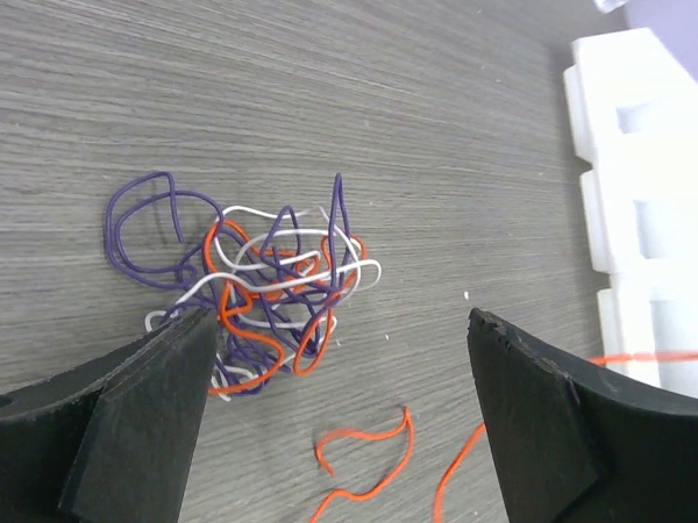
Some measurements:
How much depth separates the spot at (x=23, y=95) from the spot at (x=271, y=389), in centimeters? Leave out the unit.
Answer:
3.7
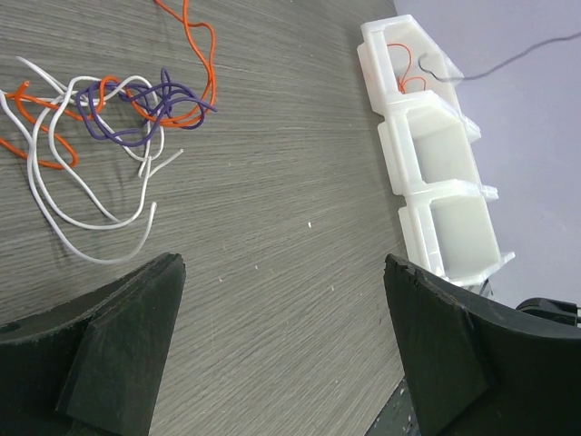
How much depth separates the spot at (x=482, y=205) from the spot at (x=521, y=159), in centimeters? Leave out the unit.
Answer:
14.6
